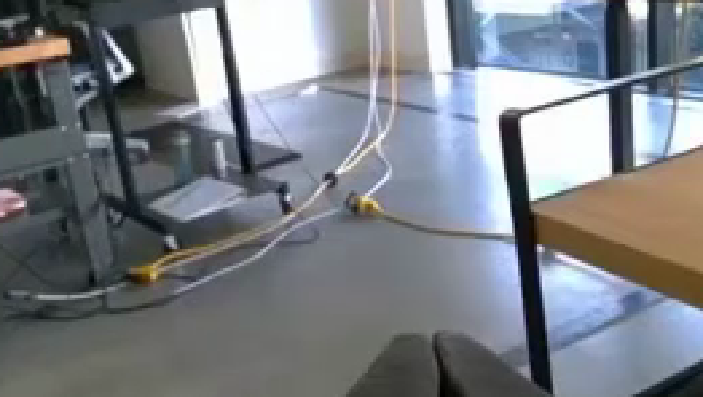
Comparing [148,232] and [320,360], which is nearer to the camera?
[320,360]

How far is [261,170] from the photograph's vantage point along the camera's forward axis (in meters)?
3.532

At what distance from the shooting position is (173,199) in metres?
3.189

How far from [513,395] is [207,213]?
3057 mm

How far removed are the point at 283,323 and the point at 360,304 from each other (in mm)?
231

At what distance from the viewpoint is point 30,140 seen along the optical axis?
2719mm

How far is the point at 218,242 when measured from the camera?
2.996 m

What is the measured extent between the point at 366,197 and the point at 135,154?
100.1 cm

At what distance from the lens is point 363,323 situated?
2393 mm

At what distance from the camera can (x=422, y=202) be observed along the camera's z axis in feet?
10.509

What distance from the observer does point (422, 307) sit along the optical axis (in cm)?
243.5

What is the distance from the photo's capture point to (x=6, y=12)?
290.3 cm

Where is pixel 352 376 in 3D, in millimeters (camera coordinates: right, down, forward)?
(3, 439, 2126)

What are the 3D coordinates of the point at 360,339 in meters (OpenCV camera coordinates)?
(0.024, 0.376, 2.306)

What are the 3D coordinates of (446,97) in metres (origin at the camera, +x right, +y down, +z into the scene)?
(0.491, -0.516, 4.507)

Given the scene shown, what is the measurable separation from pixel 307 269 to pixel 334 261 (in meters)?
0.098

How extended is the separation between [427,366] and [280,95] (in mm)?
4737

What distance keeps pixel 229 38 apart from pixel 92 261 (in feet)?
3.248

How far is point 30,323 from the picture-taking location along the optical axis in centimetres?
271.0
